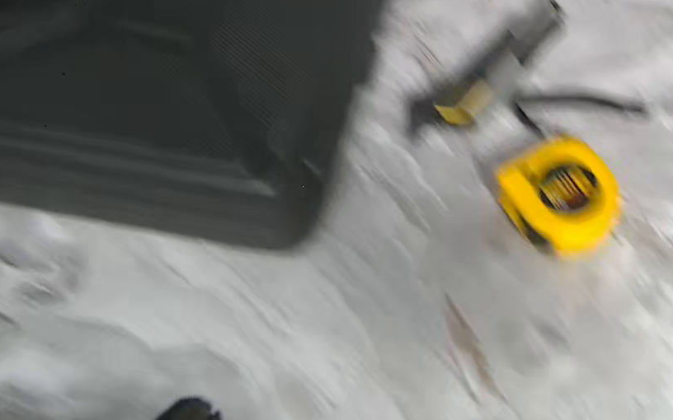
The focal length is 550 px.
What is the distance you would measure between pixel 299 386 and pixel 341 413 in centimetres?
2.2

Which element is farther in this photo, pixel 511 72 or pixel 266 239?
pixel 511 72

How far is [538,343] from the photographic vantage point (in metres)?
0.27

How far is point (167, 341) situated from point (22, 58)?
0.454 feet

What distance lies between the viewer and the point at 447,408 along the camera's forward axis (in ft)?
0.86

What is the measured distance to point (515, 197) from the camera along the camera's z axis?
27.9 centimetres

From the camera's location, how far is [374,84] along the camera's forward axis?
1.151 feet

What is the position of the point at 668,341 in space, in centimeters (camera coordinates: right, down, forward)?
(16.7, 6.5, 25.9)

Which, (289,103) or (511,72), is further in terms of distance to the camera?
(511,72)

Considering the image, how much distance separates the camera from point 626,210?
29.2cm

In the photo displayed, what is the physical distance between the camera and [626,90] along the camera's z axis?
33.1cm

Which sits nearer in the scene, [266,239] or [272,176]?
[272,176]

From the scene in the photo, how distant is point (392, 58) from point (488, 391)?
7.96 inches

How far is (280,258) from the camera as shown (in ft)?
1.01

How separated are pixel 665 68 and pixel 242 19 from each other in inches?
10.78

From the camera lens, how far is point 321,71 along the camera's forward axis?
0.919 feet

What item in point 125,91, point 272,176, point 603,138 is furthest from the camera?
point 603,138

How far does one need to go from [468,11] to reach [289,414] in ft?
0.86

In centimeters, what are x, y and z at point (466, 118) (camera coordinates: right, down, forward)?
(7.6, -5.1, 31.9)

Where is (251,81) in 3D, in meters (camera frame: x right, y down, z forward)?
(-0.038, -0.059, 0.281)

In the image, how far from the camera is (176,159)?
0.870 feet

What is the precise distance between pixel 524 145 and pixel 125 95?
0.21 metres

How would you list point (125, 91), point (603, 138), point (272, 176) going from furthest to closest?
point (603, 138), point (125, 91), point (272, 176)
